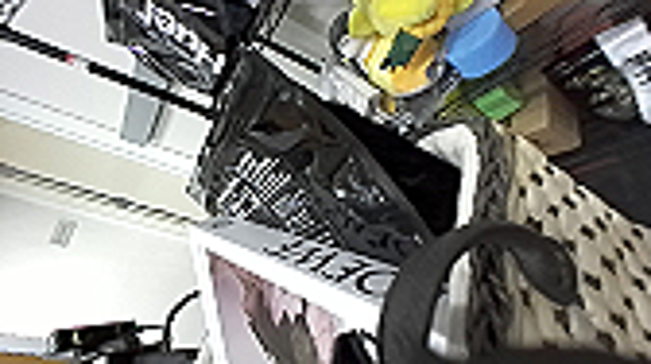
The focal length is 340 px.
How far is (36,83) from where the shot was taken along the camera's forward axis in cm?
89.7

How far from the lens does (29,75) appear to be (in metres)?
0.872

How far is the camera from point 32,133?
3.625 feet

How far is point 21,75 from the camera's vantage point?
87.0 centimetres

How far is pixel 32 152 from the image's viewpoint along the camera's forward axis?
3.952 feet
